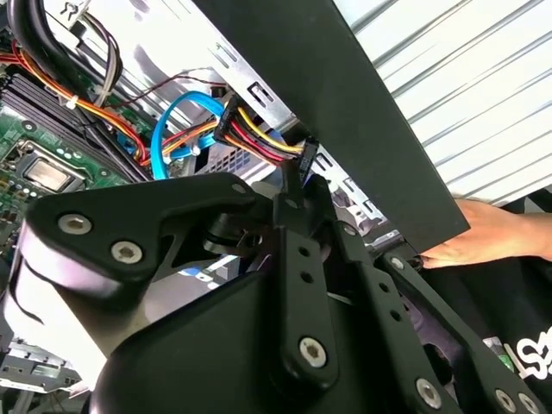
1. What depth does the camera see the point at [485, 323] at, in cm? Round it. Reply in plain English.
The camera is separated from the point at [485, 323] by 53 cm.
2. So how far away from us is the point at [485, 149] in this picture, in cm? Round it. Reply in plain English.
Relative to the camera, the point at [485, 149] sits at a depth of 39 cm.
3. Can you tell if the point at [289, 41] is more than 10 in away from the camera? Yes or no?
no
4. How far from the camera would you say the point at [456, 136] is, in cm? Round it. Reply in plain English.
The point at [456, 136] has a depth from the camera of 37 cm.
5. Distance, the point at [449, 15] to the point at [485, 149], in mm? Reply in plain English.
Going straight from the point at [449, 15] to the point at [485, 149] covers 169 mm.
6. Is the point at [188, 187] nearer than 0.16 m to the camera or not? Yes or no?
yes
